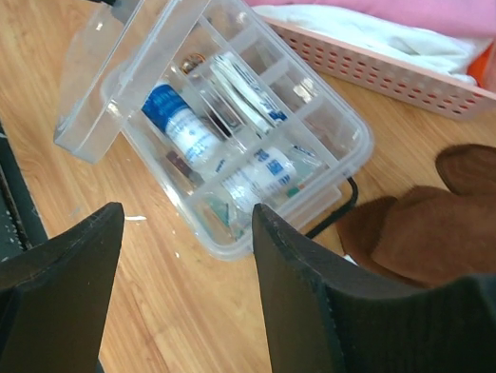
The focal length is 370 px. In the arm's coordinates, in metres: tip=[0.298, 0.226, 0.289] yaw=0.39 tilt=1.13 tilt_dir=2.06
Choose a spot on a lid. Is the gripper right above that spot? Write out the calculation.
Lid: pixel (170, 2)
Spot straight below the gripper: (230, 237)
Gap right in the image ≈ -0.007 m
Gap up in the image ≈ 0.094 m
Image right, in the arm's axes = (cos(yaw), sin(yaw)) = (cos(0.39), sin(0.39)) = (0.925, 0.380)
Image up, in the arm's axes = (-sin(yaw), cos(yaw)) = (-0.380, 0.925)
Move = gap right · image right + gap up · image up = -0.007 · (0.925, 0.380) + 0.094 · (-0.380, 0.925) = (-0.042, 0.084) m
New position = tip + move = (0.298, 0.226) + (-0.042, 0.084) = (0.256, 0.310) m
Length of the move = √((-0.042)² + 0.084²) = 0.094 m
Lined up (within 0.02 m)? 0.094 ≥ 0.02, so no
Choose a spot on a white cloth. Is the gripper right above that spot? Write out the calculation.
White cloth: pixel (424, 48)
Spot straight below the gripper: (230, 237)
Gap right in the image ≈ 0.177 m
Gap up in the image ≈ 0.170 m
Image right, in the arm's axes = (cos(yaw), sin(yaw)) = (cos(0.39), sin(0.39)) = (0.925, 0.380)
Image up, in the arm's axes = (-sin(yaw), cos(yaw)) = (-0.380, 0.925)
Move = gap right · image right + gap up · image up = 0.177 · (0.925, 0.380) + 0.170 · (-0.380, 0.925) = (0.099, 0.225) m
New position = tip + move = (0.298, 0.226) + (0.099, 0.225) = (0.397, 0.451) m
Length of the move = √(0.099² + 0.225²) = 0.246 m
Lined up (within 0.02 m)? 0.246 ≥ 0.02, so no
